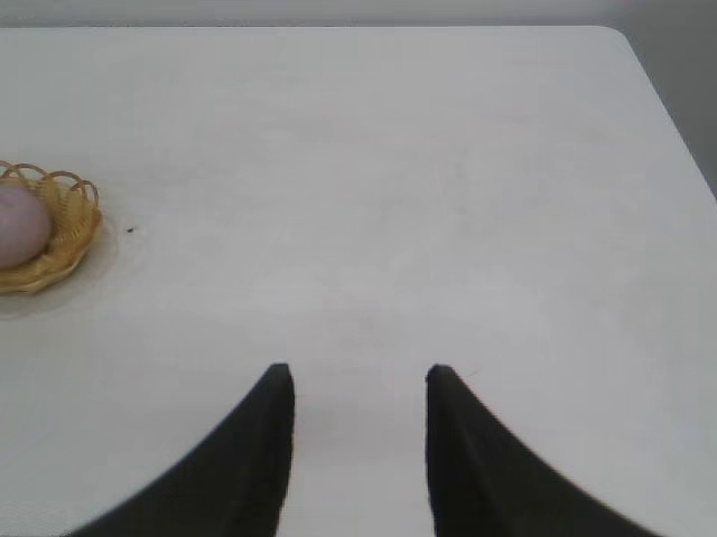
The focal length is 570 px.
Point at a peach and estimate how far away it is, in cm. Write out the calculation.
Pixel: (19, 222)
Endpoints: (25, 188), (25, 261)
Apparent span = 261 - 188 = 73 px
True span: about 4.9 cm
Distance = focal length * true span / apparent span = 570 * 4.9 / 73 = 38.3 cm
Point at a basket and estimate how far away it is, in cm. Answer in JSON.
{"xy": [71, 224], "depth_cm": 39.1}
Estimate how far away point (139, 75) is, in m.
0.53
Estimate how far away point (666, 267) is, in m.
0.38
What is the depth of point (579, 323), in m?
0.36
